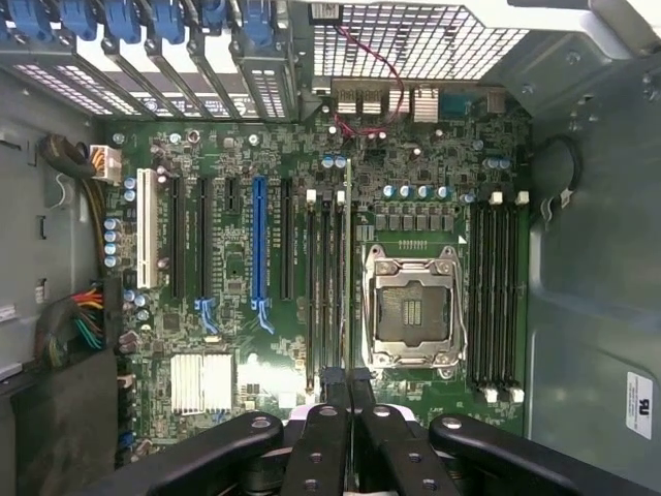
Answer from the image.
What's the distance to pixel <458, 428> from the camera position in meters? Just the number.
0.098

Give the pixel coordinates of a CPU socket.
<411, 307>

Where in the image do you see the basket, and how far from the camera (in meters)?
Not found

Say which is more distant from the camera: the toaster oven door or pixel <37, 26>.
No toaster oven door in view

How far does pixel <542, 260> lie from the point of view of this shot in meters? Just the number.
0.301

